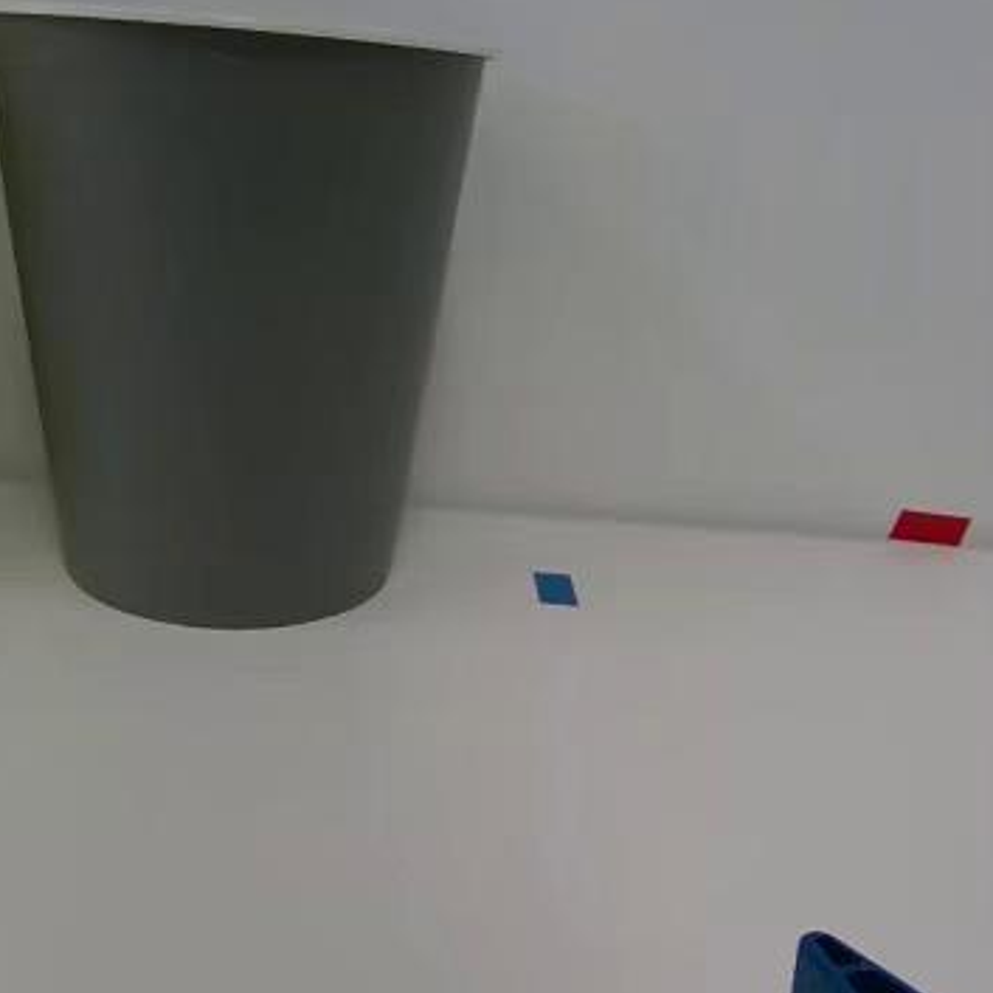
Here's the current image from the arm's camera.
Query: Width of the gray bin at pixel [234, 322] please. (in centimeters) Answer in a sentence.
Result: The estimated width of the gray bin at pixel [234, 322] is 16.7 cm.
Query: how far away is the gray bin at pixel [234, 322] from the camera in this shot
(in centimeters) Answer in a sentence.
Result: Looking through the camera, the gray bin at pixel [234, 322] is about 40.4 cm away.
